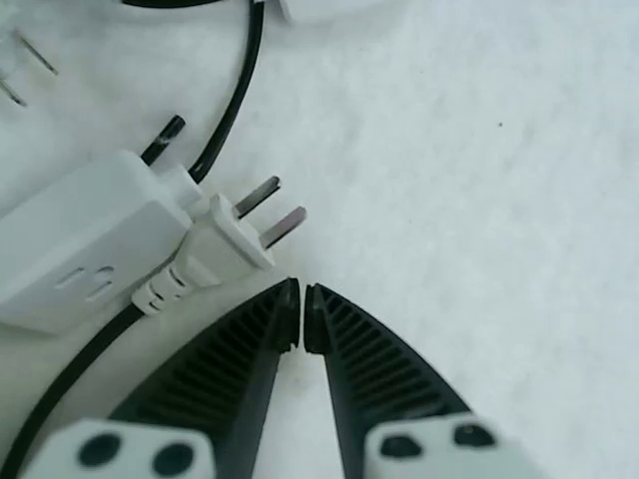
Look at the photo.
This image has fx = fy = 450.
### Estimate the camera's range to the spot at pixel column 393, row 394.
I'd say 3 in.

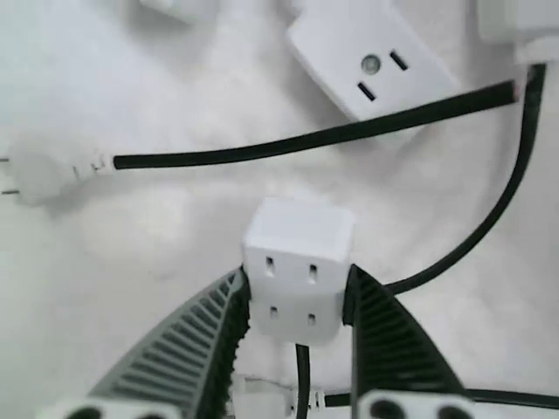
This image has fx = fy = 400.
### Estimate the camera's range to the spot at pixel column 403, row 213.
I'd say 5 in.

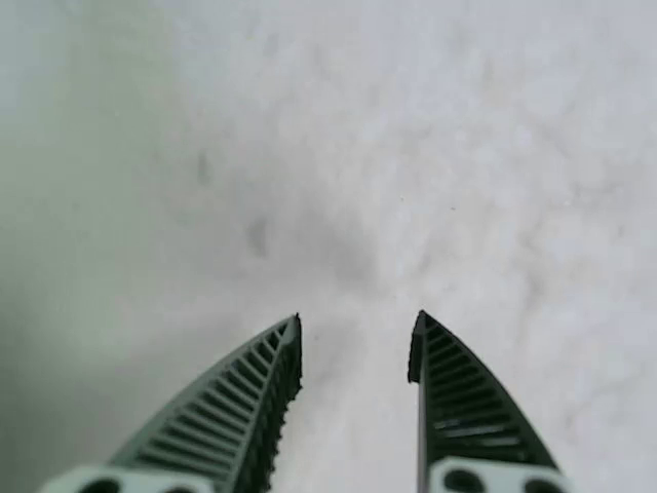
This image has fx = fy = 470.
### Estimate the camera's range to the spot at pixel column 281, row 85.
I'd say 5 in.

